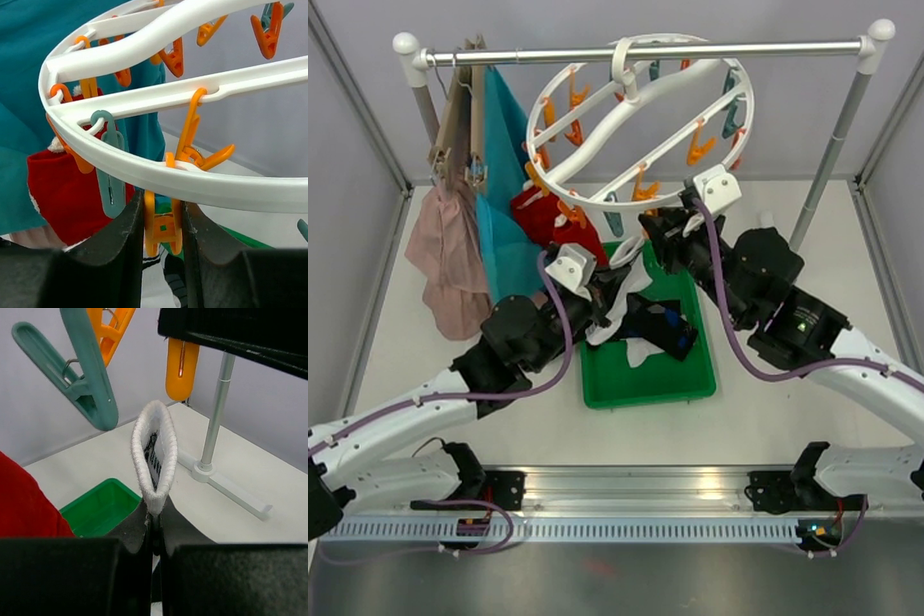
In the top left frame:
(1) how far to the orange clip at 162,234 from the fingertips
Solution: 0.020 m
